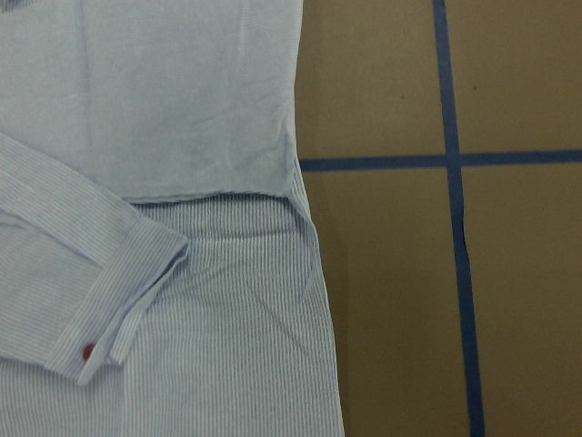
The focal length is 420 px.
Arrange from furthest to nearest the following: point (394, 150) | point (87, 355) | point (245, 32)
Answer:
1. point (245, 32)
2. point (394, 150)
3. point (87, 355)

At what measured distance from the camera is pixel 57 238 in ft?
0.966

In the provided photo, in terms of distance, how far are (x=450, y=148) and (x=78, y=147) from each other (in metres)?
0.279

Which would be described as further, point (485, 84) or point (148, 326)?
point (485, 84)

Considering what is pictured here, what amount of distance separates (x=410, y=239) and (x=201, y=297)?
0.153m

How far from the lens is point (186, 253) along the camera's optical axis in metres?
0.293

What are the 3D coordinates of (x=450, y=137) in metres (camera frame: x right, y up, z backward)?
(0.116, 0.059, -0.309)

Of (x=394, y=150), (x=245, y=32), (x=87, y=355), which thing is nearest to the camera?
(x=87, y=355)

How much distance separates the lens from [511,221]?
0.970 feet

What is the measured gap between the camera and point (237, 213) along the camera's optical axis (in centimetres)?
30.5

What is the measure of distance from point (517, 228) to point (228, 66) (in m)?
0.245

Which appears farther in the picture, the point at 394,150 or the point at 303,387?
the point at 394,150

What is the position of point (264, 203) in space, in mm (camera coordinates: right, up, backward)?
(-20, 10, -305)

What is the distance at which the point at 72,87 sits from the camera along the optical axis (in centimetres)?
33.0

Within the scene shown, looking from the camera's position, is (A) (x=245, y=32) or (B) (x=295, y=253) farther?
(A) (x=245, y=32)

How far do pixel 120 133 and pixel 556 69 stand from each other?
0.333 m

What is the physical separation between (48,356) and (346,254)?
0.205 m

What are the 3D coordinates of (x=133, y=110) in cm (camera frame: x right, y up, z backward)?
(-12.2, 8.2, -32.3)

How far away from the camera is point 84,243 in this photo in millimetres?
294

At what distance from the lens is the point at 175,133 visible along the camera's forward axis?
31.7cm

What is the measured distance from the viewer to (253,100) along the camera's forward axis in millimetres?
320

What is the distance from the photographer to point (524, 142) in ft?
1.003

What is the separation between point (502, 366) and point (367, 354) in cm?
8.9
